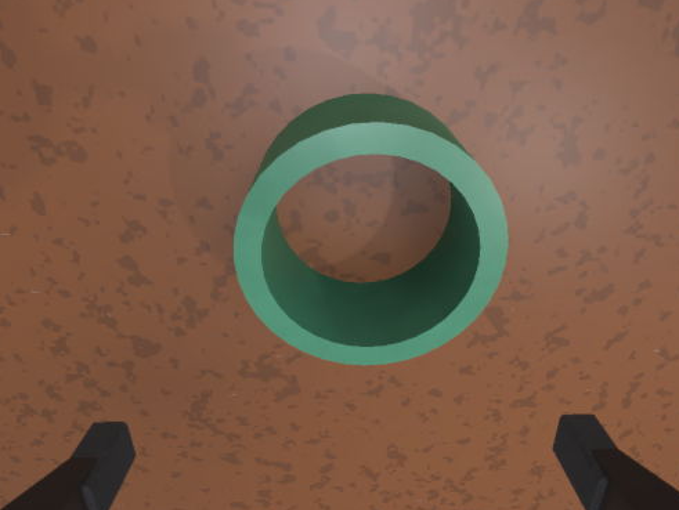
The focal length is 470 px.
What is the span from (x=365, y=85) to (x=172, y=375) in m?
0.178

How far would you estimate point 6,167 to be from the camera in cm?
19.6

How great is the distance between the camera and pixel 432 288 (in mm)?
196

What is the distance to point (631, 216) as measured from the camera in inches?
8.19

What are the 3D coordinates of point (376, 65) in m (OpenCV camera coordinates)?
(0.014, -0.070, 0.179)

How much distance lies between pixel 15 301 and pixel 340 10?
7.88 inches

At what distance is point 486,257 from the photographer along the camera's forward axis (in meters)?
0.163

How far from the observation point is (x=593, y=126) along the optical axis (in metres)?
0.189

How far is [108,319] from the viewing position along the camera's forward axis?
0.233 meters

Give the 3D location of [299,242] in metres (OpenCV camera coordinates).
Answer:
(-0.018, -0.005, 0.213)

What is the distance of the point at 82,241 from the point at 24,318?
0.194 feet

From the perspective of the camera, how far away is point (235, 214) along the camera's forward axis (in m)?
0.207

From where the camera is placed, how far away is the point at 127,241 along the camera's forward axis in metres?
0.212

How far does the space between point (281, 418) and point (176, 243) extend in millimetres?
120

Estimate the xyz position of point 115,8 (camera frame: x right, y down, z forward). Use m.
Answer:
(-0.078, -0.086, 0.170)

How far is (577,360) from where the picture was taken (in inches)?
9.74
